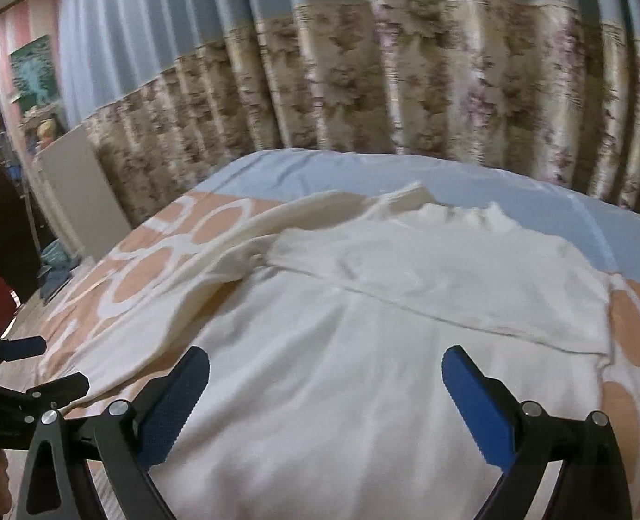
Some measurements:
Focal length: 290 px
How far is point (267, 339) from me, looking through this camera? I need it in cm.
24.8cm.

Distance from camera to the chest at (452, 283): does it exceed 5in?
Yes.

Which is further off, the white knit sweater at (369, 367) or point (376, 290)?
Point (376, 290).

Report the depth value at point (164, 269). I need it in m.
0.376m.

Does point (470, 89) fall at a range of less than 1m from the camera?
Yes.

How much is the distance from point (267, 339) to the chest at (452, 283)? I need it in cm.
18.2cm.

